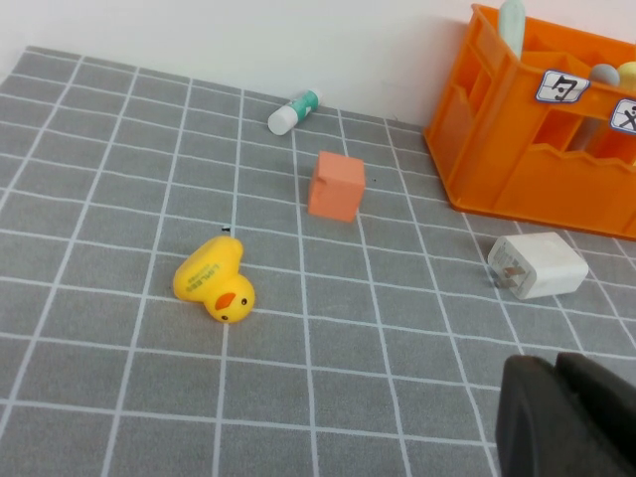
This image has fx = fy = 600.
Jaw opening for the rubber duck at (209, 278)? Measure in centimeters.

About 4.4 centimeters across.

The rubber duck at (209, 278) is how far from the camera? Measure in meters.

It's about 0.336 meters away.

